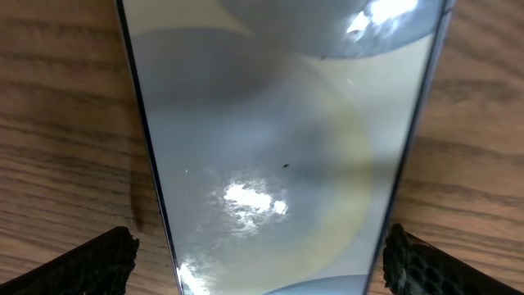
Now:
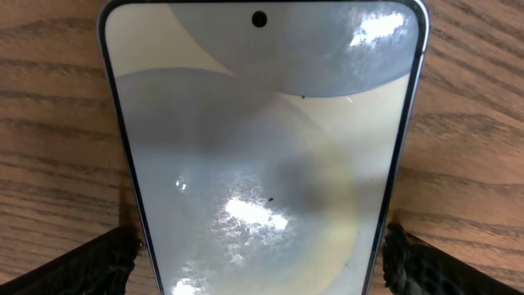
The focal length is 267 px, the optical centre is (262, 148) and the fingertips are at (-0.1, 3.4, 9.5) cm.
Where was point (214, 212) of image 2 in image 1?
[228, 178]
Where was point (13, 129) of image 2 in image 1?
[27, 94]
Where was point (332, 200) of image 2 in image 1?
[347, 169]
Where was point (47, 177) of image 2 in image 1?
[60, 144]
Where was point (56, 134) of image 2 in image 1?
[69, 100]
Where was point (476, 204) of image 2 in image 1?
[489, 175]
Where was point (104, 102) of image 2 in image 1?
[118, 66]
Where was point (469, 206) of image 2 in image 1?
[482, 177]
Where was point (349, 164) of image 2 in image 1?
[365, 130]
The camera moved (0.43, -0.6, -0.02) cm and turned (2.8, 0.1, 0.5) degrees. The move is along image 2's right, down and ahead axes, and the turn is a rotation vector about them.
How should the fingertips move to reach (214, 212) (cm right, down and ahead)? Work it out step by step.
Same point in image 1: (228, 178)
Lens distortion: small
Corrected for the turn = (228, 178) rotated by (-2.8, -0.1, -0.5) degrees = (228, 192)
Disparity in y = 192 − 212 = -20 px
Pixels from centre = 192 − 148 = 44 px
Depth = (focal length × move down − pixels from centre × move ahead) ÷ disparity = (267 × (-0.6) − 44 × (-0.02)) ÷ (-20) = (-160.2 − (-0.88)) ÷ (-20) = -159.32 ÷ (-20) = 8.0 cm
Right of the camera = (x − centre x) × depth ÷ focal length = (214 − 262) × 8.0 ÷ 267 = -1.4 cm
Down from the camera = (y − centre y) × depth ÷ focal length = (212 − 148) × 8.0 ÷ 267 = 1.9 cm
From the fingertips = (right, down, depth) − fingertips = (-1.4, 1.9, 8.0) − (-0.1, 3.4, 9.5) = (-1.3, -1.5, -1.5) cm
Between the fingers? no
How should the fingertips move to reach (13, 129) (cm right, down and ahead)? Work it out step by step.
Same point in image 1: (27, 94)
Lens distortion: small
Corrected for the turn = (27, 94) rotated by (-2.8, -0.1, -0.5) degrees = (28, 109)
Disparity in y = 109 − 129 = -20 px
Pixels from centre = 109 − 148 = -39 px
Depth = (focal length × move down − pixels from centre × move ahead) ÷ disparity = (267 × (-0.6) − (-39) × (-0.02)) ÷ (-20) = (-160.2 − 0.78) ÷ (-20) = -160.98 ÷ (-20) = 8.0 cm
Right of the camera = (x − centre x) × depth ÷ focal length = (13 − 262) × 8.0 ÷ 267 = -7.5 cm
Down from the camera = (y − centre y) × depth ÷ focal length = (129 − 148) × 8.0 ÷ 267 = -0.6 cm
From the fingertips = (right, down, depth) − fingertips = (-7.5, -0.6, 8.0) − (-0.1, 3.4, 9.5) = (-7.4, -4.0, -1.5) cm
Between the fingers? no
